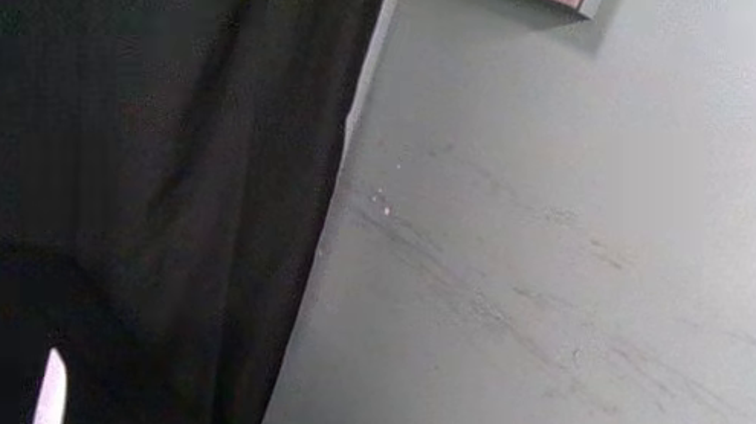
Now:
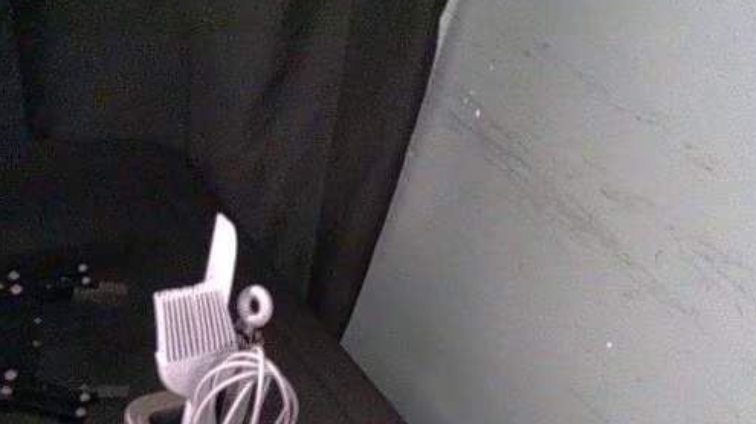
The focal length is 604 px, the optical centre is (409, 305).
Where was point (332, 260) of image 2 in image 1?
[239, 364]
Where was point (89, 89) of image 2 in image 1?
out of view
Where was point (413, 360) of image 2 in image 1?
out of view
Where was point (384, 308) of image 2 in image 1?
[297, 414]
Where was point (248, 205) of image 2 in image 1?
[144, 308]
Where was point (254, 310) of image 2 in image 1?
out of view
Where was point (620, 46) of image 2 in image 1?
[524, 147]
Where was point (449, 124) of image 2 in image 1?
[359, 222]
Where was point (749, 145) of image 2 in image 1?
[654, 243]
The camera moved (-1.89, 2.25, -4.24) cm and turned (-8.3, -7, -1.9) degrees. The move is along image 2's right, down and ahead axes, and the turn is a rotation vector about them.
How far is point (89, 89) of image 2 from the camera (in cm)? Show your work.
Same point in image 1: out of view, so can't triangulate
Depth: about 72.4 cm
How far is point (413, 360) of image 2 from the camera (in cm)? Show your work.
Same point in image 1: out of view, so can't triangulate
Depth: about 100.7 cm
